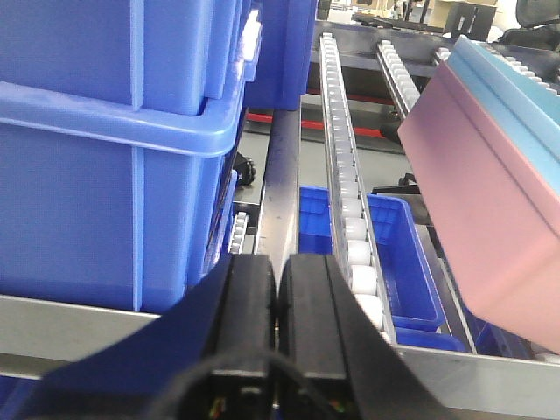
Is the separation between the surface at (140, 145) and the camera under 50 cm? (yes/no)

Yes.

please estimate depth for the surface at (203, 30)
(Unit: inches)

9 in.

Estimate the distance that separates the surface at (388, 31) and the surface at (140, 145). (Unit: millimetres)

922 mm.

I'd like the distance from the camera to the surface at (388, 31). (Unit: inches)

40 in.

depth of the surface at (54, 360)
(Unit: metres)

0.34 m.

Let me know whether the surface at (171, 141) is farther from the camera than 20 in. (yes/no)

No.

